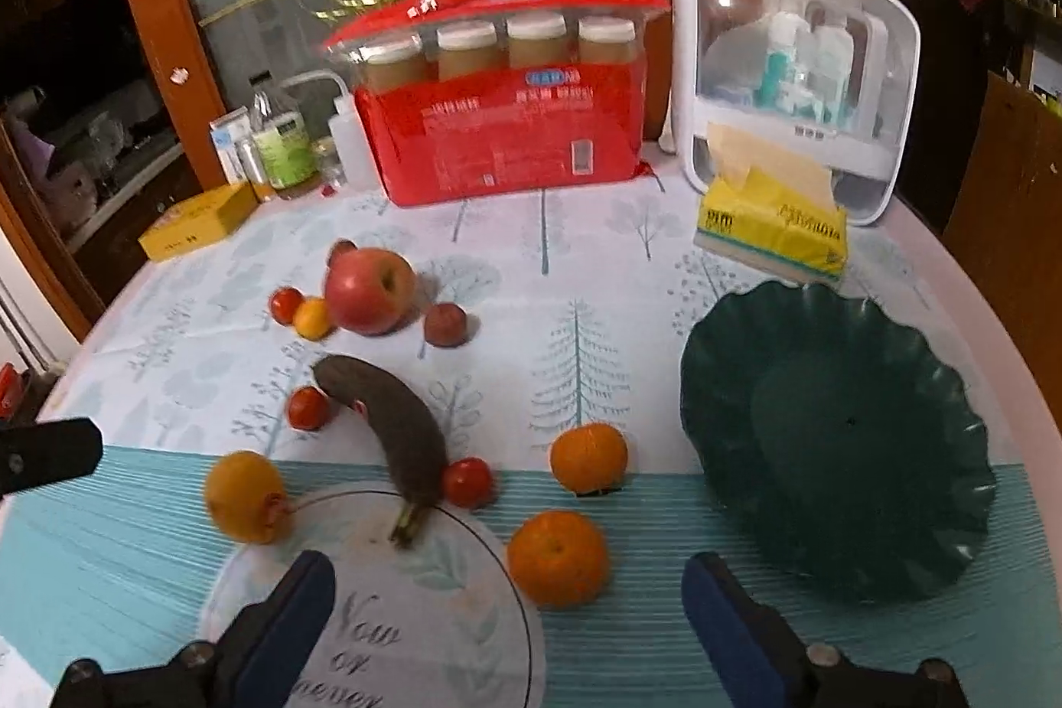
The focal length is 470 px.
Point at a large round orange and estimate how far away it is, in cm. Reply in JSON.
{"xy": [559, 557], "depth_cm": 19.8}
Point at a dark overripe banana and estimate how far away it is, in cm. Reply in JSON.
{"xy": [394, 437], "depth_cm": 25.7}
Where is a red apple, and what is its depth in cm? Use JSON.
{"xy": [370, 289], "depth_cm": 31.1}
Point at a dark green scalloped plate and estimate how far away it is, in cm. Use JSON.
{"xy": [890, 526], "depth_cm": 19.9}
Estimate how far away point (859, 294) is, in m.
0.320
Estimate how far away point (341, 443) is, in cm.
29.2
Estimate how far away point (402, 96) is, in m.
0.350
